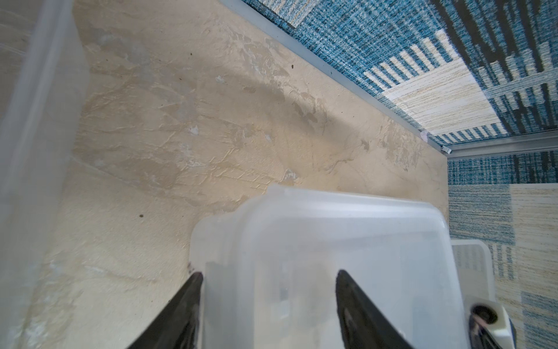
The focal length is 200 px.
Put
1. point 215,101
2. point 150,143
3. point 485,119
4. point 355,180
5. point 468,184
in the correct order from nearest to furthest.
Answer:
point 150,143, point 215,101, point 355,180, point 485,119, point 468,184

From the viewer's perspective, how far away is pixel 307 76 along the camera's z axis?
24.9 cm

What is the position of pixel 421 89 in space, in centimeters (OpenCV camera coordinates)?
(26.5, -13.2, 34.1)

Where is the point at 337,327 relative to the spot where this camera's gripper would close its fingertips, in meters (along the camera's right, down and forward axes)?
(0.042, 0.042, 0.027)

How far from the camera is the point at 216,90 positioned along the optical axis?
176 mm

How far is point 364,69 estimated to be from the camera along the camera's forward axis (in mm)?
311

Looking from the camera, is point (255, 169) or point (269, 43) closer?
point (255, 169)

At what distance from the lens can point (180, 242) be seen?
0.488ft

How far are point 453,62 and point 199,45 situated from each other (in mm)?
354

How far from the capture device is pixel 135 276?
13.3 cm

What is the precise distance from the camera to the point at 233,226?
0.070 meters

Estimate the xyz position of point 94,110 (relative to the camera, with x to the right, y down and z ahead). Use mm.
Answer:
(-117, -36, 129)

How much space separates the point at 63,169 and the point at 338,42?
31.6 cm

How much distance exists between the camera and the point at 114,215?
130mm

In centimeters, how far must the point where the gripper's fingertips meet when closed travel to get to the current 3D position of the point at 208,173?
9.9

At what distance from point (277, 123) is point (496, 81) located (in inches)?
14.79

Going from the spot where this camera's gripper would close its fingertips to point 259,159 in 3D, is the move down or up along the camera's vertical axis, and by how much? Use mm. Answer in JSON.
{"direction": "up", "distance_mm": 59}

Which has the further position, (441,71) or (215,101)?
(441,71)

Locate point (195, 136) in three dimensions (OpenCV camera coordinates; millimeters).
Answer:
(-62, -26, 162)

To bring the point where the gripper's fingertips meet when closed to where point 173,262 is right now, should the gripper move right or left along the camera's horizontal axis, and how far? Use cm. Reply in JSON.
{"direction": "left", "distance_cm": 7.2}

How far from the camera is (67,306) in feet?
0.379

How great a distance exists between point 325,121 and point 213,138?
153 millimetres

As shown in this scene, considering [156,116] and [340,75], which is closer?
[156,116]

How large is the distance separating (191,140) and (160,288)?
0.105 m

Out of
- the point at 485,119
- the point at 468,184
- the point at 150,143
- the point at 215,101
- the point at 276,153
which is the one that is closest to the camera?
the point at 150,143

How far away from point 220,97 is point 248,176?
0.072 metres

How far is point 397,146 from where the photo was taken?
37.1cm
